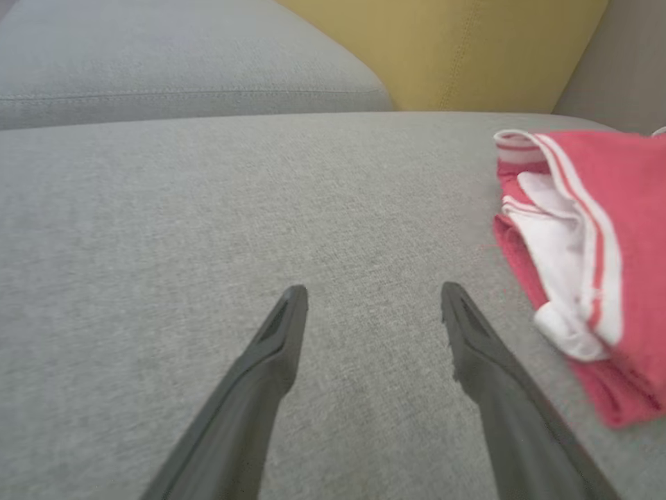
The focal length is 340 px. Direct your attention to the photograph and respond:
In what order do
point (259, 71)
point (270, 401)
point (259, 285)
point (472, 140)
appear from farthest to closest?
1. point (259, 71)
2. point (472, 140)
3. point (259, 285)
4. point (270, 401)

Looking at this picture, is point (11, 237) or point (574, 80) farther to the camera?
point (574, 80)

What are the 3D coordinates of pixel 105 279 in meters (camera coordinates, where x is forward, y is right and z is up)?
(0.145, -0.092, -0.012)

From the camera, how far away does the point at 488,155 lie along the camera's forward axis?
286 millimetres

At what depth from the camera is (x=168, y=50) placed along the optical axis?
456mm

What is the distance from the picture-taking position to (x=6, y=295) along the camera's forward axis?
13.5 cm

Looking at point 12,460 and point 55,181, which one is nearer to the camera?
point 12,460

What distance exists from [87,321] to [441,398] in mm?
134

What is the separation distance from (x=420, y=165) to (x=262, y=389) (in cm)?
21.7

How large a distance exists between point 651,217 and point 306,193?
7.11 inches

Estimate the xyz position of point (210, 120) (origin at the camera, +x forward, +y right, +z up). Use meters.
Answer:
(0.288, -0.098, 0.104)

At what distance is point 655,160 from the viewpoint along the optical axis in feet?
0.54

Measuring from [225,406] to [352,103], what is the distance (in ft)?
1.72

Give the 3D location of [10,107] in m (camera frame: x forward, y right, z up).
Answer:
(0.372, -0.331, 0.146)

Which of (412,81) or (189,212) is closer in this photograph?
(189,212)

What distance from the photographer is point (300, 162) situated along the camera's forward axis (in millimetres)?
236

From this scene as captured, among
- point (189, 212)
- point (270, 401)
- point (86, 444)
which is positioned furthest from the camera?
point (189, 212)

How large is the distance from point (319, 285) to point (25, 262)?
0.397 ft

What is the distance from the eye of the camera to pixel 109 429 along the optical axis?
0.344ft

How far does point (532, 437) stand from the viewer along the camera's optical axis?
56mm

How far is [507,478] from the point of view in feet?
0.20

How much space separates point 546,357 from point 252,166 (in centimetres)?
19.7

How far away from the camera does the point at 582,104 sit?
0.58 metres
